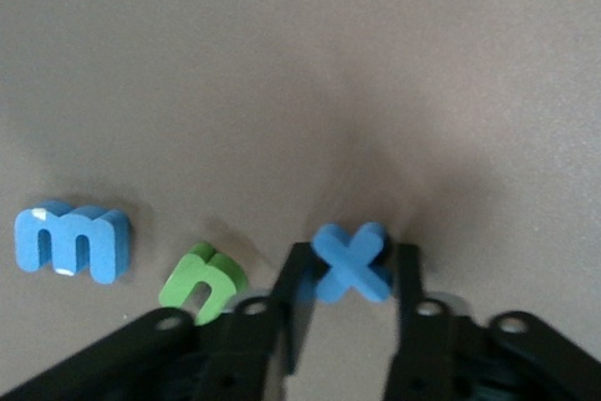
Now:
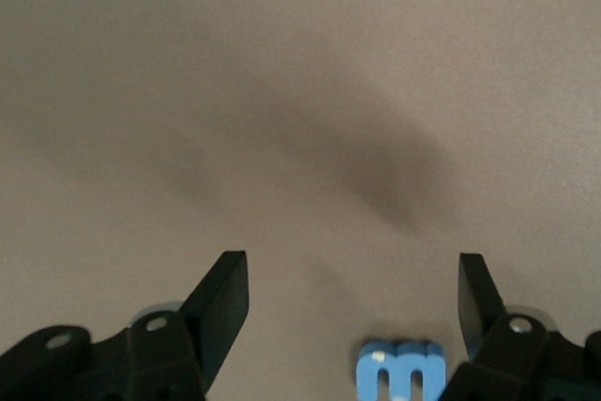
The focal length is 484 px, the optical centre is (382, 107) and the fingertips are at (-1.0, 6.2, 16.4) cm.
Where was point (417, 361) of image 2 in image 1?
[82, 224]
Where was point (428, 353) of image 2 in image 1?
[97, 216]
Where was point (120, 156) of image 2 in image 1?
out of view
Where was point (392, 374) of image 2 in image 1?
[54, 237]
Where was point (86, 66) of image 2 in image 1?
out of view
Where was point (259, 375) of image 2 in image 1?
out of view
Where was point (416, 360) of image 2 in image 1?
[81, 223]
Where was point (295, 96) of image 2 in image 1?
out of view
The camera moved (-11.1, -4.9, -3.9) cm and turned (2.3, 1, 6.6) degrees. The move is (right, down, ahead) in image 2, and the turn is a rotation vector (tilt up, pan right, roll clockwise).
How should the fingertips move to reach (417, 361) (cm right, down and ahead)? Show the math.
In image 1: (82, 224)
Lens distortion: small
Without the rotation = (82, 224) rotated by (-2.3, -1, -6.6) degrees = (83, 281)
Shift in x = 83 − 417 = -334 px
Pixels from centre = 83 − 382 = -299 px
Depth = (focal length × move right − pixels from centre × move ahead) ÷ shift = (484 × (-11.1) − (-299) × (-3.9)) ÷ (-334) = (-5372.4 − 1166.1) ÷ (-334) = -6538.5 ÷ (-334) = 19.6 cm
Right of the camera = (x − centre x) × depth ÷ focal length = (417 − 382) × 19.6 ÷ 484 = 1.4 cm
Down from the camera = (y − centre y) × depth ÷ focal length = (361 − 107) × 19.6 ÷ 484 = 10.3 cm
From the fingertips = (right, down, depth) − fingertips = (1.4, 10.3, 19.6) − (-1.0, 6.2, 16.4) = (2.4, 4.1, 3.2) cm
Between the fingers? no
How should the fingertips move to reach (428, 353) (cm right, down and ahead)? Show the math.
In image 1: (97, 216)
Lens distortion: small
Without the rotation = (97, 216) rotated by (-2.3, -1, -6.6) degrees = (98, 271)
Shift in x = 98 − 428 = -330 px
Pixels from centre = 98 − 382 = -284 px
Depth = (focal length × move right − pixels from centre × move ahead) ÷ shift = (484 × (-11.1) − (-284) × (-3.9)) ÷ (-330) = (-5372.4 − 1107.6) ÷ (-330) = -6480 ÷ (-330) = 19.6 cm
Right of the camera = (x − centre x) × depth ÷ focal length = (428 − 382) × 19.6 ÷ 484 = 1.9 cm
Down from the camera = (y − centre y) × depth ÷ focal length = (353 − 107) × 19.6 ÷ 484 = 10.0 cm
From the fingertips = (right, down, depth) − fingertips = (1.9, 10.0, 19.6) − (-1.0, 6.2, 16.4) = (2.9, 3.8, 3.2) cm
Between the fingers? no
